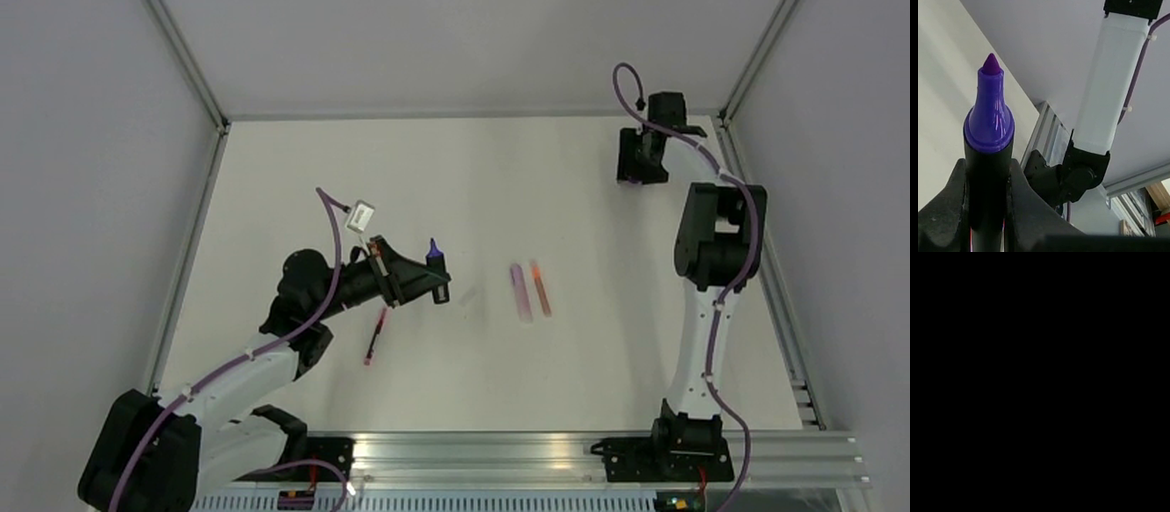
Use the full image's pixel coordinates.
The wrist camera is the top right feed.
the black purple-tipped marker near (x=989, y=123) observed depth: 10.2 cm.
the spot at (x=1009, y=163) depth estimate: 11.7 cm.
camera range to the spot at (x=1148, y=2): 40.7 cm.
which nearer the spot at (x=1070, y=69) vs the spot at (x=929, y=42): The spot at (x=929, y=42).
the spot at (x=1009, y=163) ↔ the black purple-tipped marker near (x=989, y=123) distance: 2.1 cm.
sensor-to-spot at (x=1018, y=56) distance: 79.9 cm.
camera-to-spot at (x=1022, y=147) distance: 65.0 cm.
